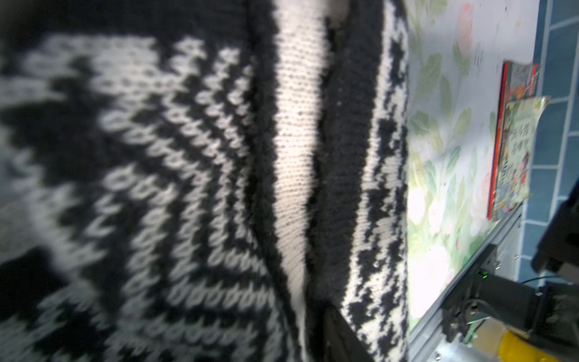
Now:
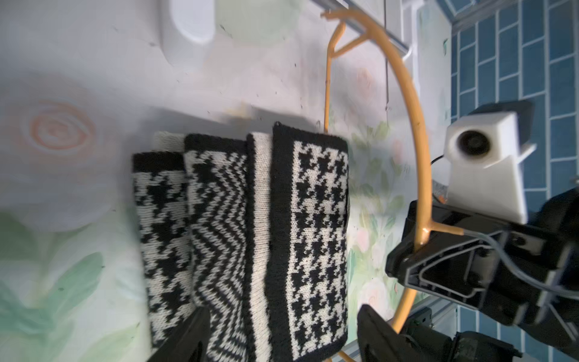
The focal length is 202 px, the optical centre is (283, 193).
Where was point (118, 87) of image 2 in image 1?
out of view
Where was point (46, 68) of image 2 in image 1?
out of view
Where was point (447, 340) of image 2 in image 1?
[532, 295]
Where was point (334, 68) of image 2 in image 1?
out of view
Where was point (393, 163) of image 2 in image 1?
[458, 54]
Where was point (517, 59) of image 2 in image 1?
out of view
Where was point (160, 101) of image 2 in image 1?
out of view
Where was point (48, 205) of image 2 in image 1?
out of view
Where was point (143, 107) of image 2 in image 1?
out of view
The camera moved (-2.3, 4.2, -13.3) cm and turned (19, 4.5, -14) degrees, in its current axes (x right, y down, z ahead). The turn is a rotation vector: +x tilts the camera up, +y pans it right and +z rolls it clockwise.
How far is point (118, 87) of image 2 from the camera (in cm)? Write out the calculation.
Same point in image 1: out of view, so can't triangulate
Depth by eye ≈ 15.4 cm
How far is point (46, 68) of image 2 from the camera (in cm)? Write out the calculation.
Same point in image 1: out of view, so can't triangulate
Depth by eye ≈ 13.3 cm
